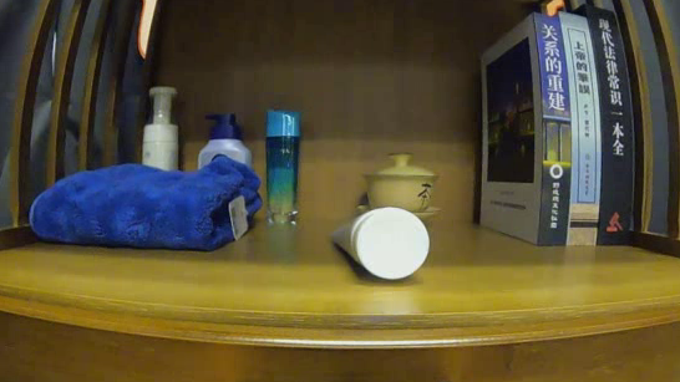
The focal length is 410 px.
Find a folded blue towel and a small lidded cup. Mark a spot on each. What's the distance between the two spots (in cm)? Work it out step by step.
Folded blue towel: at (146, 205), depth ≈ 28.0 cm
Small lidded cup: at (399, 182), depth ≈ 42.5 cm
Gap in the image plane ≈ 21.0 cm
Depth gap = 42.5 - 28.0 = 14.5 cm
Total distance = √(gap in the image plane² + depth gap²) = √(21.0² + 14.5²) = 25.5 cm
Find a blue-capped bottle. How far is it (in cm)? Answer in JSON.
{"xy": [224, 138], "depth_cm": 46.3}
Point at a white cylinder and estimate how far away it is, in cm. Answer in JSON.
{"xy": [382, 240], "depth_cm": 20.5}
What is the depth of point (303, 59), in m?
0.49
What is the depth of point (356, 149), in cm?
51.4
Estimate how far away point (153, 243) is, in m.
0.28
